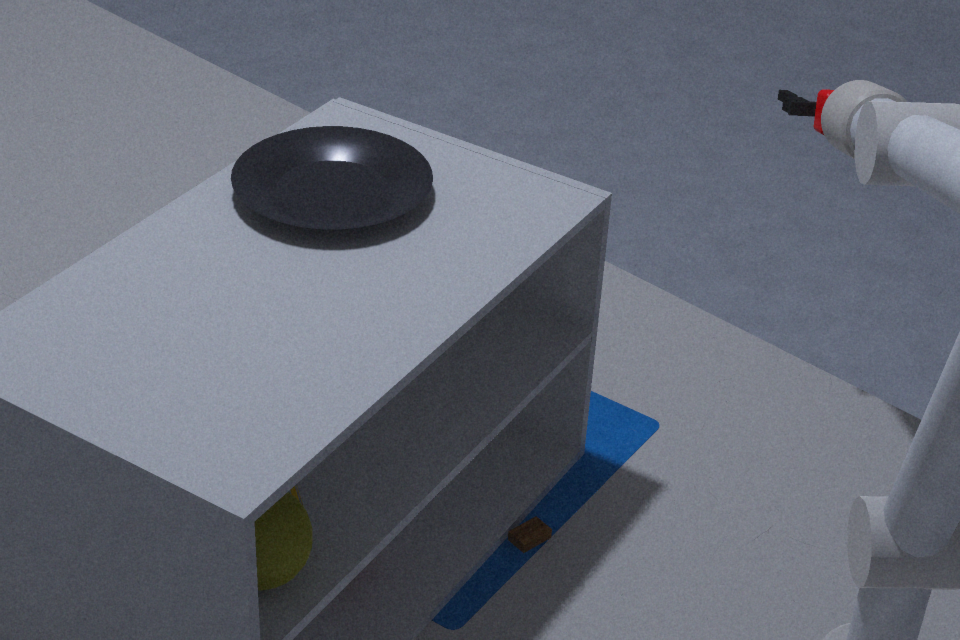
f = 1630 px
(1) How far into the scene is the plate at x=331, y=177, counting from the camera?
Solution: I'd estimate 1.35 metres.
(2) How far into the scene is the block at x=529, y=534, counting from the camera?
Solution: I'd estimate 1.42 metres.
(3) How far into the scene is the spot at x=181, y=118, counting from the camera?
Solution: I'd estimate 2.01 metres.
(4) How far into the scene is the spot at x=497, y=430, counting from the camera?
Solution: I'd estimate 1.32 metres.
